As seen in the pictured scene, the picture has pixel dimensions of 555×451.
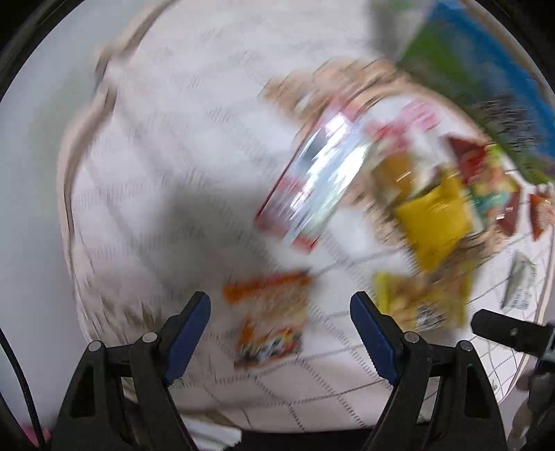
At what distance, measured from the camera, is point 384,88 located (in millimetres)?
144

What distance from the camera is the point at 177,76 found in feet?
0.46

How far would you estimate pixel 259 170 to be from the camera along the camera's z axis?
154mm

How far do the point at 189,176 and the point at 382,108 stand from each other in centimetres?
17.4

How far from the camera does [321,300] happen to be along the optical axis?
0.527 ft

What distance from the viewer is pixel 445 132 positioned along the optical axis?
0.474 feet

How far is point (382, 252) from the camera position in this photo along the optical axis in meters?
0.16

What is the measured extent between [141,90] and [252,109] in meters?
0.12

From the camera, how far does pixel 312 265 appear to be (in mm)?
162

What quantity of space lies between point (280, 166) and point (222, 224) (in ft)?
0.20

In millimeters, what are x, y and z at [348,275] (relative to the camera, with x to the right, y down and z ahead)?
(58, 36, 163)

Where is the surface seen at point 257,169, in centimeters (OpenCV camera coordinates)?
(-1.4, -4.6, 15.4)

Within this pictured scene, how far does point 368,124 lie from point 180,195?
164 mm

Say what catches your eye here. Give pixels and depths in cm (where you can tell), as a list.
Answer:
- orange snack packet (270,318)
- yellow packet (434,215)
- woven basket (346,73): 14.3 cm
- white gridded cloth (173,156): 14.5 cm
- red-and-white box (312,187): 15.7 cm

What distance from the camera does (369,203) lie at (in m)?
0.16
